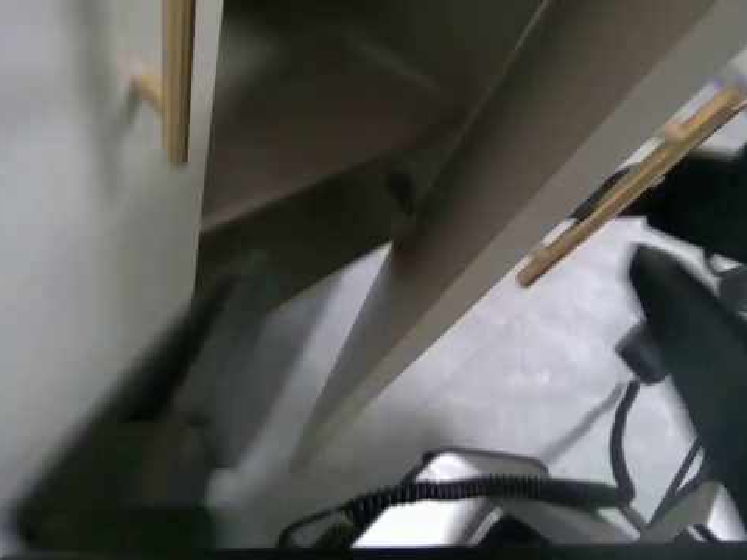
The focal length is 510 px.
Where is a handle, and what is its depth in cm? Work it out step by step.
Position in the image: (164, 92)
Opposite edges: (134, 80), (190, 82)
Size in the image = √((190 - 134)² + (82 - 80)²) = 56 px
True size ≈ 2.5 cm
Depth = focal length × true size / size in the image = 510 × 2.5 / 56 = 22.8 cm
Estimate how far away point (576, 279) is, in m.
1.173
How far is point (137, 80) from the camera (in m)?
0.224
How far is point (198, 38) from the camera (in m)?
0.232
